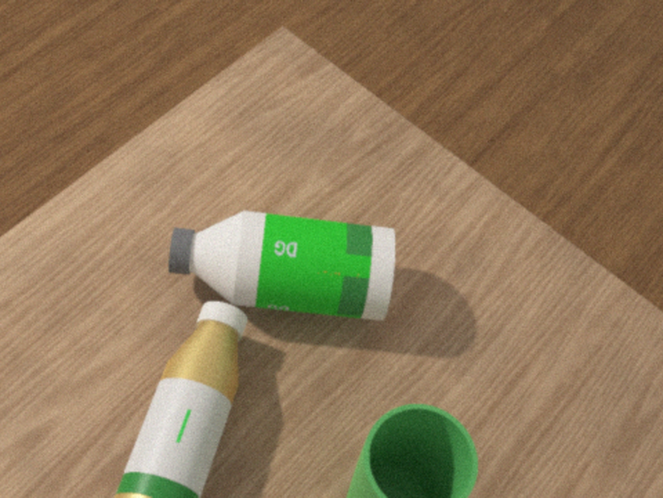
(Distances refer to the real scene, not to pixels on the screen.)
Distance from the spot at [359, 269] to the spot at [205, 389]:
4.8 inches
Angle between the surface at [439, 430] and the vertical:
1 degree
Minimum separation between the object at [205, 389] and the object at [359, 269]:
0.3 inches
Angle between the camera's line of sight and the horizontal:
59 degrees
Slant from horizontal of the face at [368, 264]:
21 degrees
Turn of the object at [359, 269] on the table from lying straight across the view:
4 degrees
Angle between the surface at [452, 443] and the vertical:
1 degree
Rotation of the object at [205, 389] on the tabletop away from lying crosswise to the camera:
75 degrees
